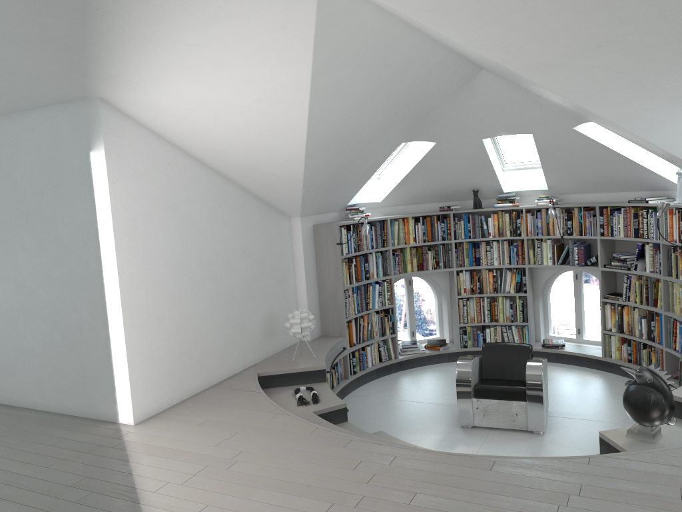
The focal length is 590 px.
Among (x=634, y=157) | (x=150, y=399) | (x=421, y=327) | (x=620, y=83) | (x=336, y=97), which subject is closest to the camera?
(x=620, y=83)

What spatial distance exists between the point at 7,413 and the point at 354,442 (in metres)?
3.29

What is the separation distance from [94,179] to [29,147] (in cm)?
80

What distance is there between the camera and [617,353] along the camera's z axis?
7085 millimetres

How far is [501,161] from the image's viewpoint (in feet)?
25.6

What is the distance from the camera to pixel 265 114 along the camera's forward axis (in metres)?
4.51

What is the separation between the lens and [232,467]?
3.90m

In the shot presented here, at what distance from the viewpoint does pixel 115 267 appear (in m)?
4.66

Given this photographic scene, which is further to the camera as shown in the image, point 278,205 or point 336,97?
point 278,205

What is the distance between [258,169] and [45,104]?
1.86 m

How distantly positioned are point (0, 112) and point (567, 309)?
27751 mm

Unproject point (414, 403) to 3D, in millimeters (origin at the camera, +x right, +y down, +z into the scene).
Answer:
(828, 1860, 6644)

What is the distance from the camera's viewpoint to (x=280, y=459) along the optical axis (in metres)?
3.95

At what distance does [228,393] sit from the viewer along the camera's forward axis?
17.6ft

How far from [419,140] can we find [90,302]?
3880 millimetres

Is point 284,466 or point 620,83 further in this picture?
point 284,466

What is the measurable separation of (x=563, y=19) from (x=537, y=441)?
3915 mm

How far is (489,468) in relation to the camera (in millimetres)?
3620

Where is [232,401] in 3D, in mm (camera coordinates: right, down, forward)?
(-943, 1422, 5142)

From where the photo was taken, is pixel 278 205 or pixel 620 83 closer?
pixel 620 83

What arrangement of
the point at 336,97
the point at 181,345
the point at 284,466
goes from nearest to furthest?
the point at 284,466, the point at 336,97, the point at 181,345

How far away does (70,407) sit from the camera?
5.09 meters

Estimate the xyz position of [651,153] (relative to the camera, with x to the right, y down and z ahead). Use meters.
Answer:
(2.99, -0.82, 5.68)
